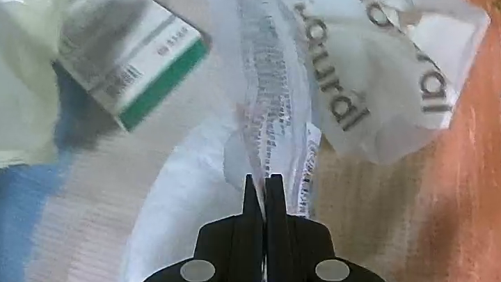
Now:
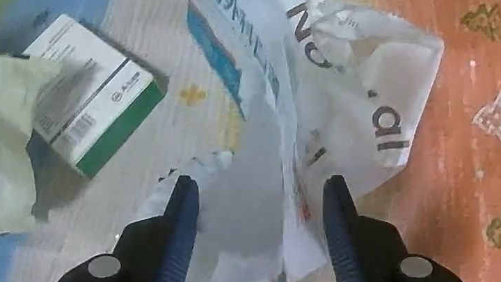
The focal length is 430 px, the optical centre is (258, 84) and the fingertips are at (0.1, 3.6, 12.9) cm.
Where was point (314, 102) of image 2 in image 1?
[363, 64]
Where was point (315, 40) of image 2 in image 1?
[378, 1]
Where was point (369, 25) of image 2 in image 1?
out of view
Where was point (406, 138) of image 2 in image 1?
[450, 103]
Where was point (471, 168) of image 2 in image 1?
[499, 141]
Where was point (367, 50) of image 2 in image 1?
[411, 20]
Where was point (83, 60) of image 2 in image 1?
[128, 13]
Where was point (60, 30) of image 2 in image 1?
out of view
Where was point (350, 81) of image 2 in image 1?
[401, 45]
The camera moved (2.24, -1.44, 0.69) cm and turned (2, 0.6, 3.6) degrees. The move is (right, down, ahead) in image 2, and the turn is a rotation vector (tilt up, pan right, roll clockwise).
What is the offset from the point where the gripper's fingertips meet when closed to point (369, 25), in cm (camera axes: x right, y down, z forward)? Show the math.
In image 1: out of view, so can't triangulate
Estimated depth ≈ 18.7 cm
Right of the camera ≈ 4.9 cm
Down from the camera ≈ -2.7 cm
Offset = (right, down, depth) - fingertips = (4.9, -2.7, 18.7) - (0.1, 3.6, 12.9) = (4.8, -6.3, 5.8) cm
Between the fingers? no
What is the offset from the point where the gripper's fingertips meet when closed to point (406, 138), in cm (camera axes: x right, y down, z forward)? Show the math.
In image 1: (450, 103)
Lens distortion: too large to triangulate
Estimated depth ≈ 18.9 cm
Right of the camera ≈ 6.8 cm
Down from the camera ≈ 2.5 cm
Offset = (right, down, depth) - fingertips = (6.8, 2.5, 18.9) - (0.1, 3.6, 12.9) = (6.7, -1.1, 6.0) cm
Between the fingers? no
